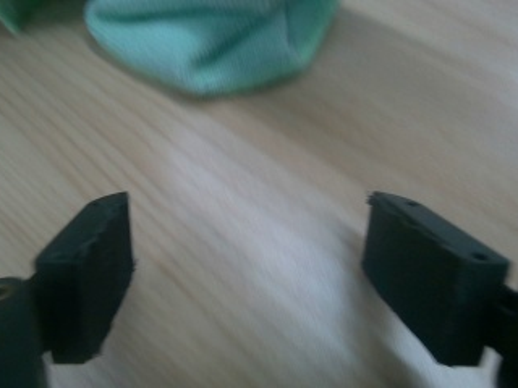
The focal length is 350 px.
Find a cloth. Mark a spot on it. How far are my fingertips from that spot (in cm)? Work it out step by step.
Where the fingertips would meet: pixel (245, 214), depth ≈ 11.2 cm
Cloth: pixel (206, 39), depth ≈ 15.0 cm
Ahead = object depth − fingertip depth = 15.0 − 11.2 = 3.8 cm
Right of the fingertips ≈ -1.4 cm
Down from the fingertips ≈ -7.2 cm
Distance = √(ahead² + right² + down²) = √(3.8² + (-1.4)² + (-7.2)²) = 8.3 cm
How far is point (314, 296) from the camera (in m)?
0.105
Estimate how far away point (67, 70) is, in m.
0.159
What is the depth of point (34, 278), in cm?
6.4
